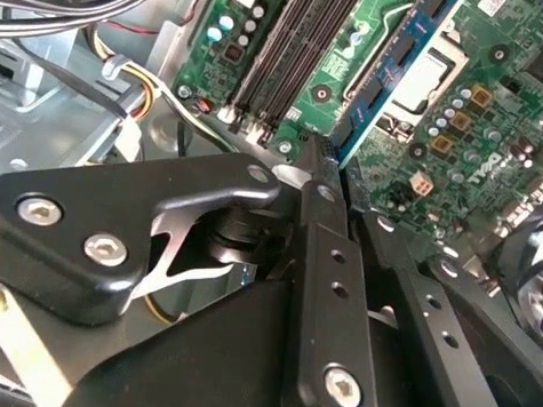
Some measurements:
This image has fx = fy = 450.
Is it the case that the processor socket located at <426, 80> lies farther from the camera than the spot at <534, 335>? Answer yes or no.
Yes.
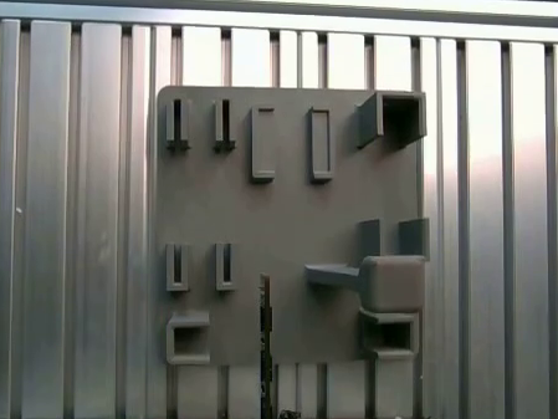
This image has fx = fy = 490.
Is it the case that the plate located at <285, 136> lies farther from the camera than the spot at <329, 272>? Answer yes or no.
Yes.
